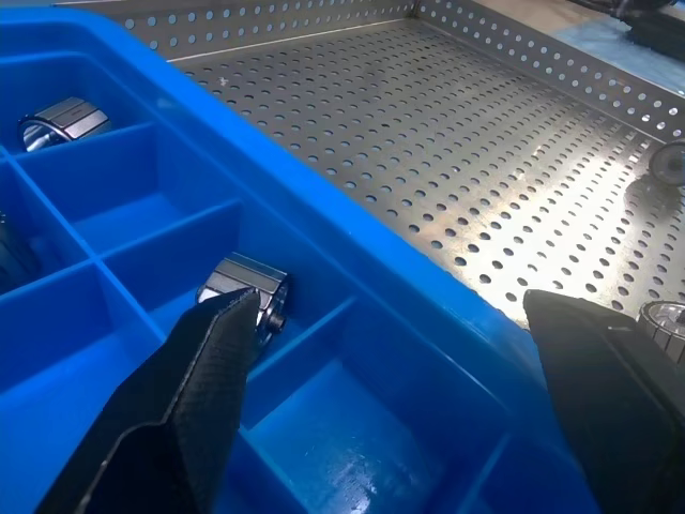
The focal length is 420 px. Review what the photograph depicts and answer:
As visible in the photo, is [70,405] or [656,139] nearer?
[70,405]

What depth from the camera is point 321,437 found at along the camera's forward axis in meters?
0.13

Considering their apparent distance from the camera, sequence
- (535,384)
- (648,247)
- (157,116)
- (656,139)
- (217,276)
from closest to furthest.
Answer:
(535,384) < (217,276) < (157,116) < (648,247) < (656,139)

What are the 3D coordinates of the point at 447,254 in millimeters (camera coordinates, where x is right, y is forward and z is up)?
(54, 218, 2)

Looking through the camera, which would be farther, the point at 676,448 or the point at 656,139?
the point at 656,139

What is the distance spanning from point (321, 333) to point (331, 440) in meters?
0.04

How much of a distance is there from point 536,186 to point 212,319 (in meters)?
0.27

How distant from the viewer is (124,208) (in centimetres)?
18.2

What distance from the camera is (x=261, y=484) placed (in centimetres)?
10.0

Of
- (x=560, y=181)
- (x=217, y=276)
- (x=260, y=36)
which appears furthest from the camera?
(x=260, y=36)

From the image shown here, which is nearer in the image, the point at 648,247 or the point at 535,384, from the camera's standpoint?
the point at 535,384

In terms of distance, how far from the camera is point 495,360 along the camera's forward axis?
0.11m

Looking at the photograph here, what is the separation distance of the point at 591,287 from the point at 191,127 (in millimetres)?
216

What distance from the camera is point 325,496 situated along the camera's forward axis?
0.405 feet

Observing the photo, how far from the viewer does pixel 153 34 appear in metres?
0.27

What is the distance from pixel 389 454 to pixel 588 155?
0.31 m

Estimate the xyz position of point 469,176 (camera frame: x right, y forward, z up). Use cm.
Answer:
(8.3, 27.5, 5.4)

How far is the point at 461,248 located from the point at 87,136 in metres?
0.18

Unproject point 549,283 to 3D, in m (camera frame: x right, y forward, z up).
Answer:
(0.110, 0.222, -0.013)

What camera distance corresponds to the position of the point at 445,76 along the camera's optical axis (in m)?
0.39

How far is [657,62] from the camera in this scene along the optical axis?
2.024ft

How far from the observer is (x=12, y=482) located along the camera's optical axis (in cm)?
10.8

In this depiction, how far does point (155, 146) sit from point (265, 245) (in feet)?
0.23
